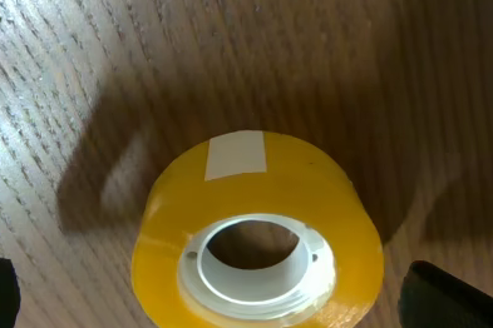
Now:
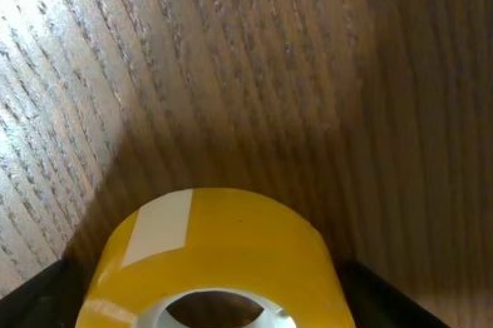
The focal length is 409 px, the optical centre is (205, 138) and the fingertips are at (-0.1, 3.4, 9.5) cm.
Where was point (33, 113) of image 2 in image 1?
[37, 74]
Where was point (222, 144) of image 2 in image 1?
[203, 98]
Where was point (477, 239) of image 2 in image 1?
[443, 184]
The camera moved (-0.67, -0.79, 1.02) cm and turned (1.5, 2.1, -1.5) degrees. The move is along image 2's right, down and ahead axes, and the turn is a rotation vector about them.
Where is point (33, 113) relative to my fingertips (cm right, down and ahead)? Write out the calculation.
Match in image 1: (37, 74)
Lens distortion: small
Without the rotation = (37, 74) rotated by (-1.5, -2.1, 1.5) degrees = (22, 79)
Parallax in y = 79 - 113 = -34 px
Pixels from centre = 79 - 138 = -59 px
Depth = (focal length × move down - pixels from centre × move ahead) / parallax = (409 × (-0.79) - (-59) × 1.02) / (-34) = (-323.11 - (-60.18)) / (-34) = -262.93 / (-34) = 7.7 cm
Right of the camera = (x - centre x) × depth / focal length = (33 - 205) × 7.7 / 409 = -3.2 cm
Down from the camera = (y - centre y) × depth / focal length = (113 - 138) × 7.7 / 409 = -0.5 cm
From the fingertips = (right, down, depth) - fingertips = (-3.2, -0.5, 7.7) - (-0.1, 3.4, 9.5) = (-3.1, -3.9, -1.8) cm
Between the fingers? no
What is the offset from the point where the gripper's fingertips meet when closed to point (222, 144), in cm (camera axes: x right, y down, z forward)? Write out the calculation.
Match in image 1: (203, 98)
Lens distortion: small
Without the rotation = (203, 98) rotated by (-1.5, -2.1, 1.5) degrees = (189, 109)
Parallax in y = 109 - 144 = -35 px
Pixels from centre = 109 - 138 = -29 px
Depth = (focal length × move down - pixels from centre × move ahead) / parallax = (409 × (-0.79) - (-29) × 1.02) / (-35) = (-323.11 - (-29.58)) / (-35) = -293.53 / (-35) = 8.4 cm
Right of the camera = (x - centre x) × depth / focal length = (222 - 205) × 8.4 / 409 = 0.3 cm
Down from the camera = (y - centre y) × depth / focal length = (144 - 138) × 8.4 / 409 = 0.1 cm
From the fingertips = (right, down, depth) - fingertips = (0.3, 0.1, 8.4) - (-0.1, 3.4, 9.5) = (0.4, -3.3, -1.1) cm
Between the fingers? no
